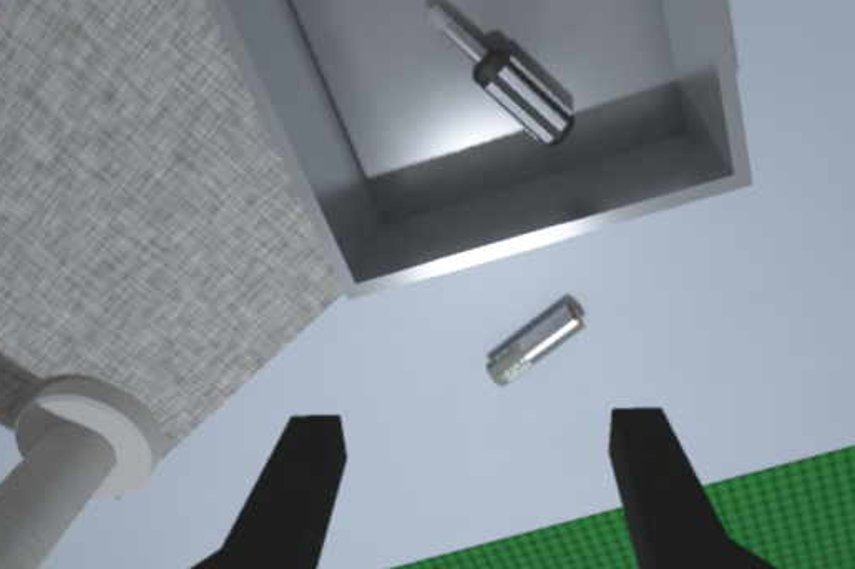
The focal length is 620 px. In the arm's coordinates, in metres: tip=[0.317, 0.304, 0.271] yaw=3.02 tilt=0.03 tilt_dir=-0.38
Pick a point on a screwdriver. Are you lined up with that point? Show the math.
Screwdriver: pixel (508, 83)
Where the gripper would land: (493, 125)
Gap right in the image ≈ 0.008 m
Gap up in the image ≈ 0.024 m
Image right, in the arm's axes = (cos(yaw), sin(yaw)) = (cos(3.02), sin(3.02)) = (-0.993, 0.121)
Image up, in the arm's axes = (-sin(yaw), cos(yaw)) = (-0.121, -0.993)
Move = gap right · image right + gap up · image up = 0.008 · (-0.993, 0.121) + 0.024 · (-0.121, -0.993) = (-0.011, -0.023) m
Target = tip + move = (0.317, 0.304) + (-0.011, -0.023) = (0.306, 0.281) m
Distance to move = √((-0.011)² + (-0.023)²) = 0.025 m
Lined up (within 0.02 m)? 0.025 ≥ 0.02, so no
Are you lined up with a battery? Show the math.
Battery: pixel (535, 345)
Where the gripper would land: (493, 125)
Gap right in the image ≈ 0.022 m
Gap up in the image ≈ -0.130 m
Image right, in the arm's axes = (cos(yaw), sin(yaw)) = (cos(3.02), sin(3.02)) = (-0.993, 0.121)
Image up, in the arm's axes = (-sin(yaw), cos(yaw)) = (-0.121, -0.993)
Move = gap right · image right + gap up · image up = 0.022 · (-0.993, 0.121) + (-0.130) · (-0.121, -0.993) = (-0.006, 0.132) m
Target = tip + move = (0.317, 0.304) + (-0.006, 0.132) = (0.311, 0.436) m
Distance to move = √((-0.006)² + 0.132²) = 0.132 m
Lined up (within 0.02 m)? 0.132 ≥ 0.02, so no
